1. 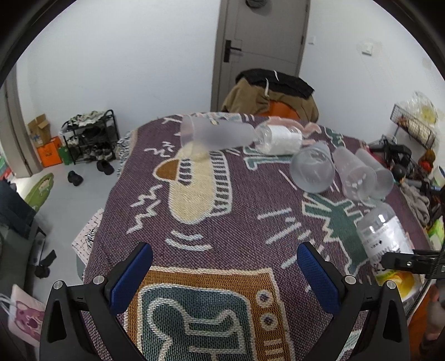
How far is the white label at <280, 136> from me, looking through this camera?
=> In camera coordinates, the white label at <280, 136> has a depth of 34.1 cm.
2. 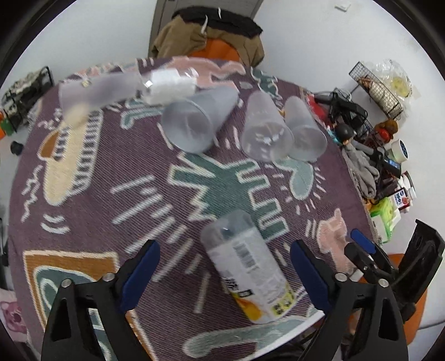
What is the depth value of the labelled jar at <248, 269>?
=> In this image, the depth of the labelled jar at <248, 269> is roughly 15.6 cm.
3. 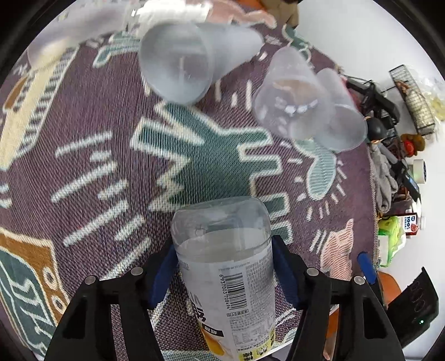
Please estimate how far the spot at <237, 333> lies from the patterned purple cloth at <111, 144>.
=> The straight-line distance between the spot at <237, 333> and the patterned purple cloth at <111, 144> is 17.6 cm.
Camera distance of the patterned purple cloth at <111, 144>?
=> The camera depth at the patterned purple cloth at <111, 144> is 12.5 cm.
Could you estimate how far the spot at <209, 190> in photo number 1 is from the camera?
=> The spot at <209, 190> in photo number 1 has a depth from the camera of 28.1 cm.
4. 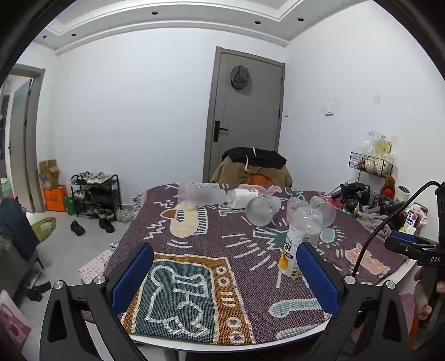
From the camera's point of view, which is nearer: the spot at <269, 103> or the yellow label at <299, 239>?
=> In the depth comparison of the spot at <269, 103> and the yellow label at <299, 239>, the closer one is the yellow label at <299, 239>.
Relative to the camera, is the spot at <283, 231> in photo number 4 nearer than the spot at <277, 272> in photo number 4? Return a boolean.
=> False
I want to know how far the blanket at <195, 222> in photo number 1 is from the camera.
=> Looking through the camera, the blanket at <195, 222> in photo number 1 is about 23.5 cm away.
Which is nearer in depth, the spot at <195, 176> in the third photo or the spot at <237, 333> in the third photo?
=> Of the spot at <195, 176> in the third photo and the spot at <237, 333> in the third photo, the lower depth value goes to the spot at <237, 333> in the third photo.
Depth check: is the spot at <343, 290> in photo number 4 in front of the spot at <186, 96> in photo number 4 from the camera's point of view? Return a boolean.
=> True
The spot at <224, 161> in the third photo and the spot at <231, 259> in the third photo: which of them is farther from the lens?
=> Of the spot at <224, 161> in the third photo and the spot at <231, 259> in the third photo, the camera is farther from the spot at <224, 161> in the third photo.
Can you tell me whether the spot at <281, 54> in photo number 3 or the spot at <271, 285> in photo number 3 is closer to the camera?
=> Of the spot at <281, 54> in photo number 3 and the spot at <271, 285> in photo number 3, the shallower in depth is the spot at <271, 285> in photo number 3.
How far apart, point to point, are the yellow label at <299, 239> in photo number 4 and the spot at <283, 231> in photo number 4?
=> Taking depth into account, the yellow label at <299, 239> in photo number 4 and the spot at <283, 231> in photo number 4 are 20.7 cm apart.
